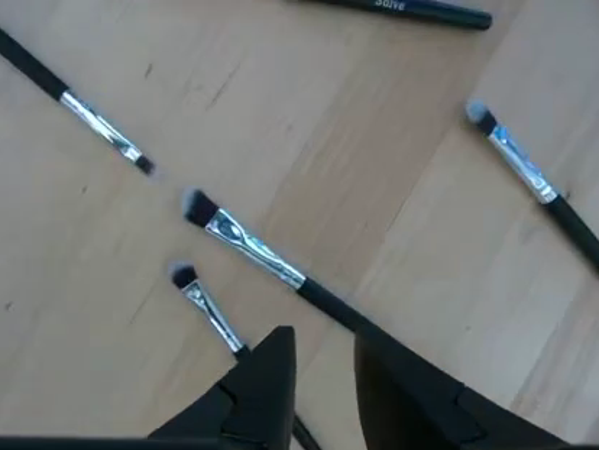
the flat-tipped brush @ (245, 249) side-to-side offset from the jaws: 23 millimetres to the left
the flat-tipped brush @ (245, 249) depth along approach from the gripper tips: 67 millimetres
